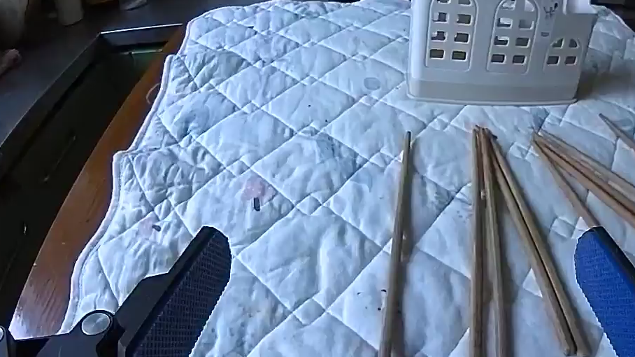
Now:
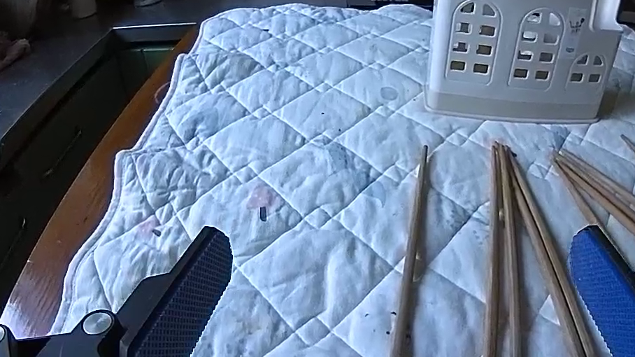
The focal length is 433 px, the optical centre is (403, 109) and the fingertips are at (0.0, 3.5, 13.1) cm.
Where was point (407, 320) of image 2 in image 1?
[397, 297]
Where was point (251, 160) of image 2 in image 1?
[243, 154]
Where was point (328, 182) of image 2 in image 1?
[317, 171]
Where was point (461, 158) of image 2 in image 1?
[444, 142]
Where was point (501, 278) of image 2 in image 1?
[485, 255]
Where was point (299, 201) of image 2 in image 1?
[290, 191]
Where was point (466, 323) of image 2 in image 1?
[453, 297]
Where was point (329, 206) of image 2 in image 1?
[319, 193]
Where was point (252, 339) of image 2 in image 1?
[252, 321]
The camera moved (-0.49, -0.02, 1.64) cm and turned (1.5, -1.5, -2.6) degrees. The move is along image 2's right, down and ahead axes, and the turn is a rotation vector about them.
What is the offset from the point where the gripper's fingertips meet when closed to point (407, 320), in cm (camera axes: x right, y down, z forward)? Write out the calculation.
In image 1: (397, 297)
Lens distortion: too large to triangulate
Depth by eye ≈ 22.8 cm
Right of the camera ≈ 0.2 cm
Down from the camera ≈ 12.1 cm
From the fingertips = (right, down, depth) - fingertips = (0.2, 12.1, 22.8) - (0.0, 3.5, 13.1) = (0.2, 8.6, 9.7) cm
Would the fingertips close on that exact spot? no
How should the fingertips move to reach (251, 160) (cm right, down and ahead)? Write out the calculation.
In image 1: (243, 154)
Lens distortion: small
Corrected for the turn = (243, 154) rotated by (-1.5, 1.5, 2.6) degrees = (253, 158)
Disparity in x = 253 - 251 = 2 px, too small to triangulate
Depth by eye ≈ 34.6 cm
Right of the camera ≈ -12.8 cm
Down from the camera ≈ 4.3 cm
From the fingertips = (right, down, depth) - fingertips = (-12.8, 4.3, 34.6) - (0.0, 3.5, 13.1) = (-12.8, 0.8, 21.5) cm
Would the fingertips close on that exact spot? no
